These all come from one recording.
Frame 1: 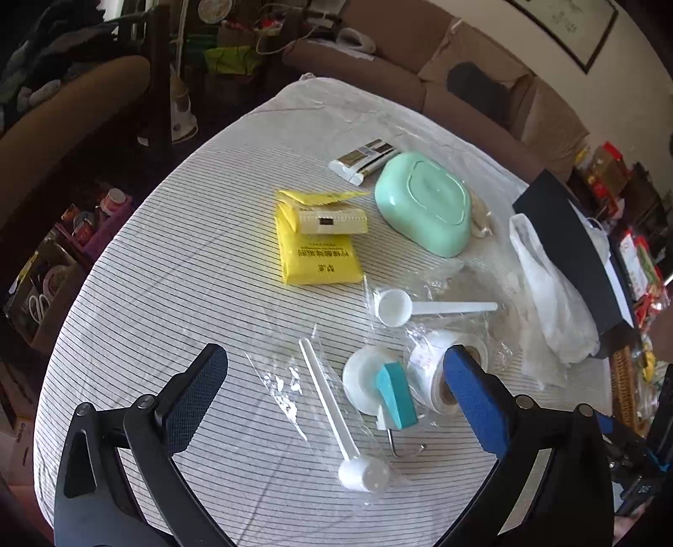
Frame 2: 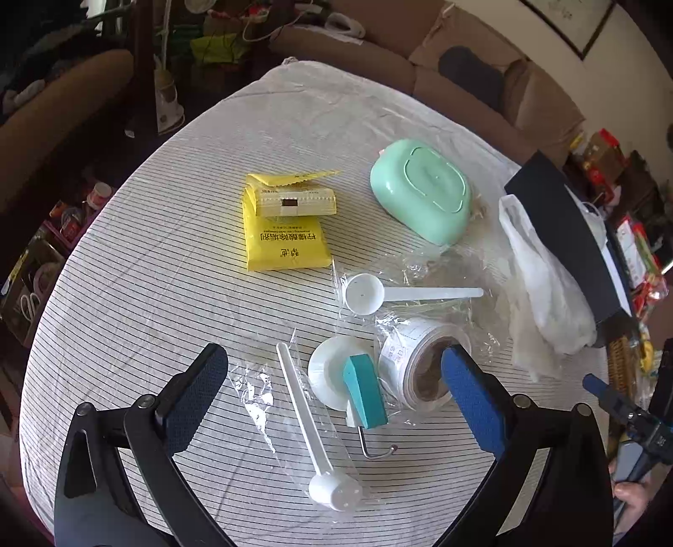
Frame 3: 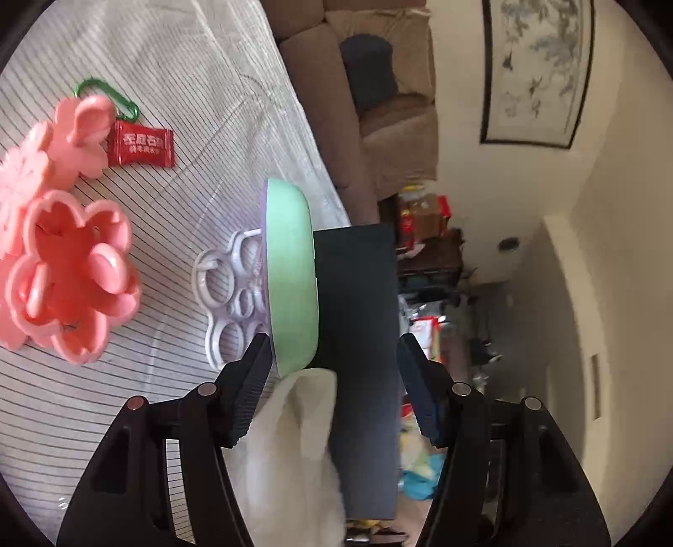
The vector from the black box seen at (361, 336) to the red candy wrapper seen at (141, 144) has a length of 0.235 m.
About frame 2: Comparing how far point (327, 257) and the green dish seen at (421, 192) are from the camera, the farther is the green dish seen at (421, 192).
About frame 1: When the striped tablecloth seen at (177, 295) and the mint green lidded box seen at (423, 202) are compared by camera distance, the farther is the mint green lidded box.
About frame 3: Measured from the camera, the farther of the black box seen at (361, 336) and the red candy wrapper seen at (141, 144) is the black box.
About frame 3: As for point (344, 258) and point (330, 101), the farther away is point (330, 101).
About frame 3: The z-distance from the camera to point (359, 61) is 0.803 m.
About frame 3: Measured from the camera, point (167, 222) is 0.117 m away.
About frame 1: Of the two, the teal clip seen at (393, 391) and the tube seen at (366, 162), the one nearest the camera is the teal clip.
